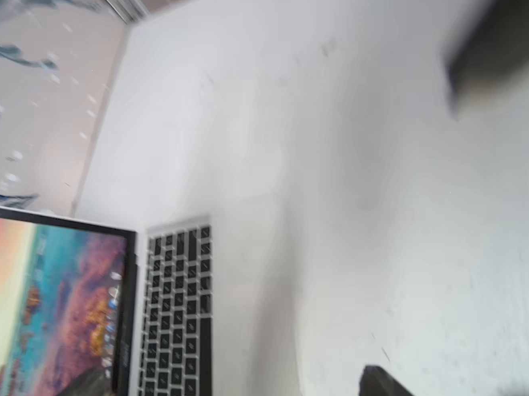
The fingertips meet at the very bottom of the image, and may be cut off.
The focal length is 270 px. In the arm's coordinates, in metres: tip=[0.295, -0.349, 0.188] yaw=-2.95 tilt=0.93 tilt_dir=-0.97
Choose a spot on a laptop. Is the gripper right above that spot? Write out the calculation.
Laptop: at (3, 376)
Going straight down, the gripper lands at: (329, 349)
Offset right in the image: about -0.277 m
Offset up in the image: about -0.022 m
Image right, in the arm's axes = (cos(yaw), sin(yaw)) = (cos(-2.95), sin(-2.95)) = (-0.982, -0.190)
Image up, in the arm's axes = (-sin(yaw), cos(yaw)) = (0.190, -0.982)
Move = offset right * image right + offset up * image up = -0.277 * (-0.982, -0.190) + (-0.022) * (0.190, -0.982) = (0.268, 0.074) m
New position = tip + move = (0.295, -0.349) + (0.268, 0.074) = (0.563, -0.275) m
Length of the move = sqrt(0.268^2 + 0.074^2) = 0.278 m
Lined up (within 0.02 m)? 0.278 >= 0.02, so no
